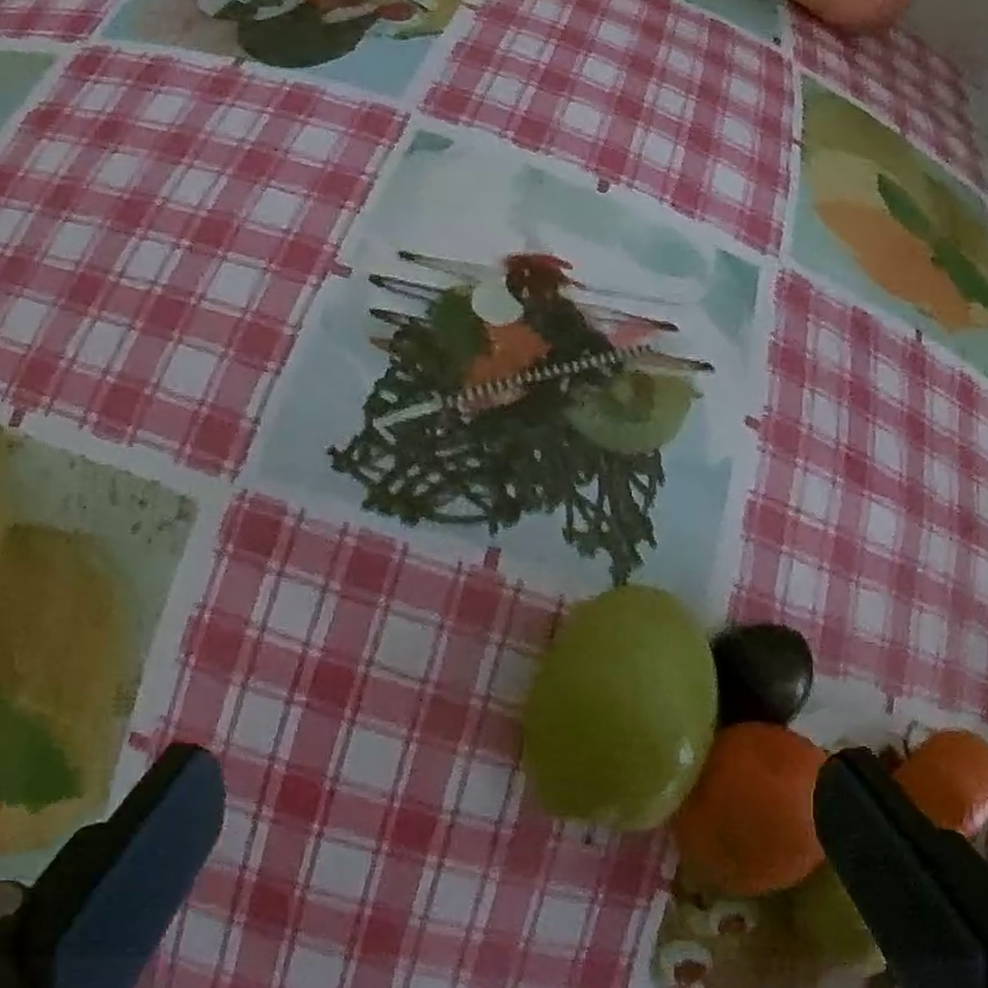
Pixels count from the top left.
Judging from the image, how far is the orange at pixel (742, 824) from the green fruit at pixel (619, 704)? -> 0.04 metres
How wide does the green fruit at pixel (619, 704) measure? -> 0.04 metres
